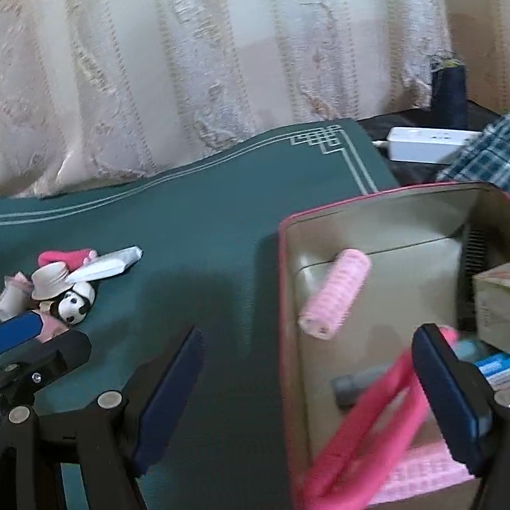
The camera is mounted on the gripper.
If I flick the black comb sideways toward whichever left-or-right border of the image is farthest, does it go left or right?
left
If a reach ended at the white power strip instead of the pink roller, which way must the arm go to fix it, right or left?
left
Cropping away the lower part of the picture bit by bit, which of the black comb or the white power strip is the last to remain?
the white power strip
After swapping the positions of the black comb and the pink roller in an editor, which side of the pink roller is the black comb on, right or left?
left
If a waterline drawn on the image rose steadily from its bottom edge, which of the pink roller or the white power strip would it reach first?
the pink roller
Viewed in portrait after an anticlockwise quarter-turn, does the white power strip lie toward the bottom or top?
top
